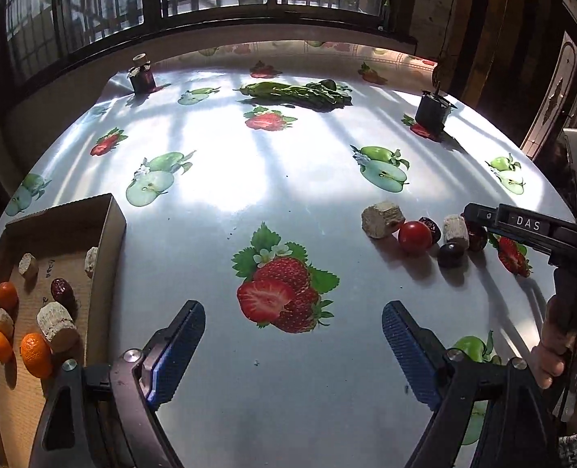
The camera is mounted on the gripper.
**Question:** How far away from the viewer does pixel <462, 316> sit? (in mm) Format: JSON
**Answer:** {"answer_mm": 163}

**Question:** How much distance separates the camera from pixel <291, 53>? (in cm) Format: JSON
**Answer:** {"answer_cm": 48.6}

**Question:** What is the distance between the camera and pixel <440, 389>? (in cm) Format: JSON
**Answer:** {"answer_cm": 5.7}

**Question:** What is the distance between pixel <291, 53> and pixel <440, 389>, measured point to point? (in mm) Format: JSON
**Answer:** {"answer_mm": 647}

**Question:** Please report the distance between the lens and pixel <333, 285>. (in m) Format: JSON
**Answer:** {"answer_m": 0.181}

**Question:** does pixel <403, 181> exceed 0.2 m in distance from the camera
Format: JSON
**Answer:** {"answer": true}

